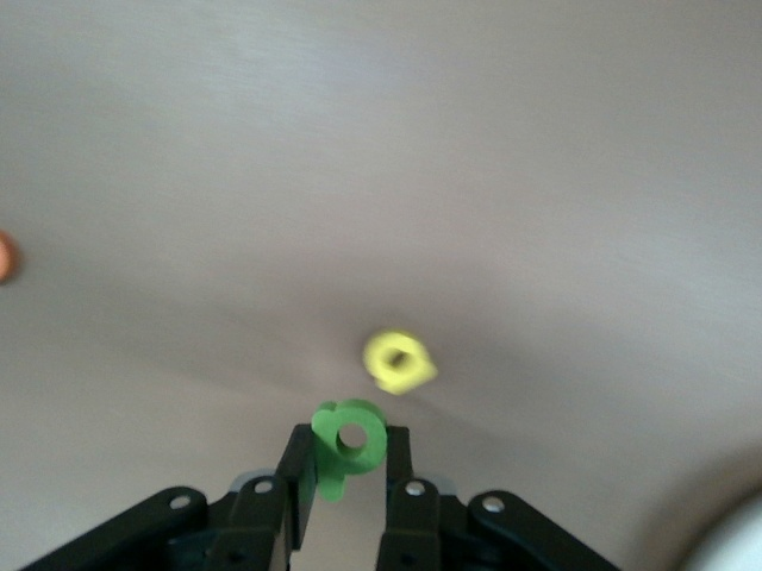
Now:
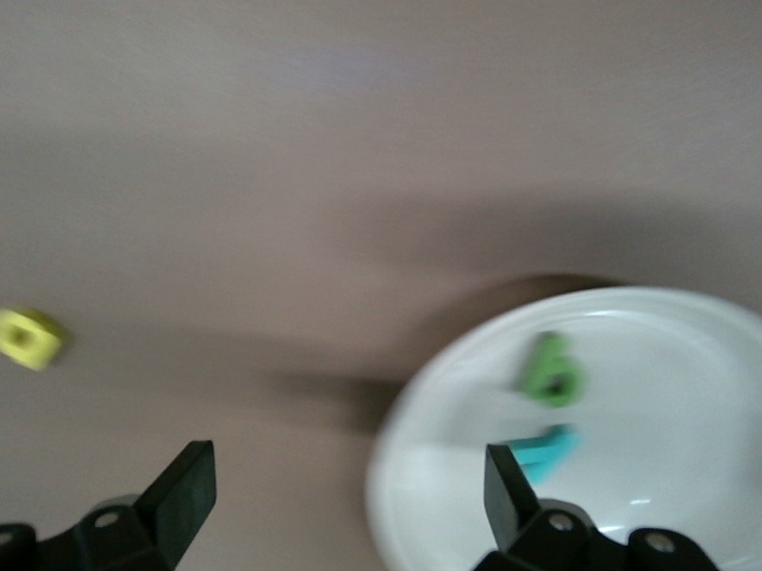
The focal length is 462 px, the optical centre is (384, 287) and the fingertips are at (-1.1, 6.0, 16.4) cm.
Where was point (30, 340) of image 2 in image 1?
[408, 363]
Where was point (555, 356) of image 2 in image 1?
out of view
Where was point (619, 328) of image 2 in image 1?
out of view
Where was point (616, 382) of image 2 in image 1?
out of view
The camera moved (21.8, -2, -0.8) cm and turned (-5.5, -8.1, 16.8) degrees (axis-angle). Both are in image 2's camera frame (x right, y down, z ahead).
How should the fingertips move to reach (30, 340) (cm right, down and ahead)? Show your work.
In image 1: (408, 363)
Lens distortion: small
Corrected for the turn = (408, 363) rotated by (5.5, 8.1, -16.8) degrees = (488, 300)
Shift in x = 488 - 30 = 458 px
Pixels from centre = 488 - 384 = 104 px
Depth = (focal length * move right - pixels from centre * move ahead) / shift = (462 * 21.8 - 104 * (-0.8)) / 458 = (10071.6 - (-83.2)) / 458 = 10154.8 / 458 = 22.2 cm
Right of the camera ~ -17.2 cm
Down from the camera ~ 2.6 cm
Offset = (right, down, depth) - fingertips = (-17.2, 2.6, 22.2) - (-1.1, 6.0, 16.4) = (-16.1, -3.4, 5.8) cm
Would closing now pinch that exact spot? no
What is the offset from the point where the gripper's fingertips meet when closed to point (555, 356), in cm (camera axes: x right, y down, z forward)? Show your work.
In image 1: out of view, so can't triangulate
Estimated depth ~ 19.9 cm
Right of the camera = (x - centre x) * depth / focal length = (555 - 384) * 19.9 / 462 = 7.4 cm
Down from the camera = (y - centre y) * depth / focal length = (356 - 287) * 19.9 / 462 = 3.0 cm
Offset = (right, down, depth) - fingertips = (7.4, 3.0, 19.9) - (-1.1, 6.0, 16.4) = (8.5, -3.0, 3.5) cm
Would closing now pinch that exact spot? no
